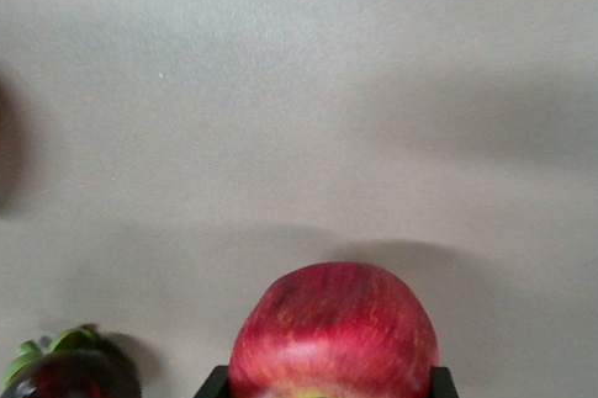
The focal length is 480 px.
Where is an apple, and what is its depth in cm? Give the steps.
Pixel: (335, 349)
Opposite edges: (229, 363), (426, 396)
Size in the image = √((426 − 229)² + (396 − 363)²) = 200 px
True size ≈ 5.8 cm
Distance from the camera = focal length × true size / size in the image = 480 × 5.8 / 200 = 13.9 cm
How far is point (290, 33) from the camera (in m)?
0.182
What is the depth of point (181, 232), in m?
0.217
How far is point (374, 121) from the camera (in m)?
0.188
